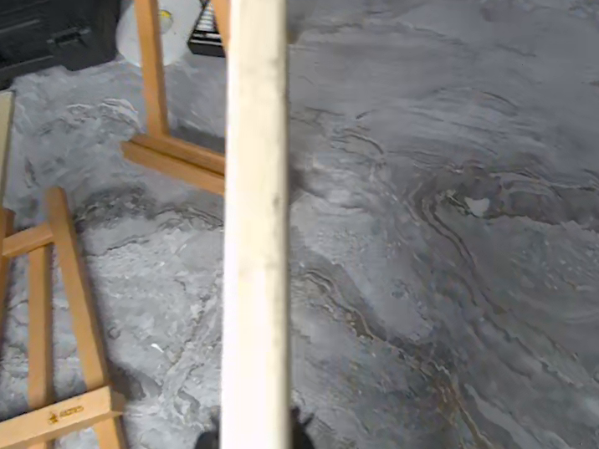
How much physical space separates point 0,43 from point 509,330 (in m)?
0.67

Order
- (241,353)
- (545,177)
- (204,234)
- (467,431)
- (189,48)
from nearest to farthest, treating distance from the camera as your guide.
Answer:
(241,353) < (467,431) < (545,177) < (204,234) < (189,48)

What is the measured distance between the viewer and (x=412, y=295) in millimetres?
523

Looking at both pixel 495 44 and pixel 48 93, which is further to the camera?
pixel 48 93

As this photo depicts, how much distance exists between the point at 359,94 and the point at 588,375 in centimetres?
32.2

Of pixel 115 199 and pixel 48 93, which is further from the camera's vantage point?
pixel 48 93

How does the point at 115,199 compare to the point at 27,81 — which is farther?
the point at 27,81

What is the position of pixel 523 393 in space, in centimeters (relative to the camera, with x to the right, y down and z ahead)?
(17.5, 12.1, 47.7)

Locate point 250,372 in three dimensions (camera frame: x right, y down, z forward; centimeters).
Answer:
(-0.7, 1.7, 7.4)

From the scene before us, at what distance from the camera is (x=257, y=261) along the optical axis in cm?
7.5

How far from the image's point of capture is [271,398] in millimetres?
73

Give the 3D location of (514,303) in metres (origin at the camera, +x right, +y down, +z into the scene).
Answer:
(0.181, 0.059, 0.502)

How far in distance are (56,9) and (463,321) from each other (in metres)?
0.58

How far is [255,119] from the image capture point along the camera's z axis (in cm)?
7.7

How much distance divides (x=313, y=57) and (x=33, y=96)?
1.239ft

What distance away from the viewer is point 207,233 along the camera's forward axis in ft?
1.93

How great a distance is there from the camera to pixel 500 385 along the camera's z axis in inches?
19.02

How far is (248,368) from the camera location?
7.4 centimetres

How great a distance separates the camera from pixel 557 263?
507 mm

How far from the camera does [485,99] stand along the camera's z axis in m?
0.58

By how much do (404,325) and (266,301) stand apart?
1.494 ft

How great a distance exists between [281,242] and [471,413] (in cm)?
44.8

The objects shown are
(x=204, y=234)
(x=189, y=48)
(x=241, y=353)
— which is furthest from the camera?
(x=189, y=48)
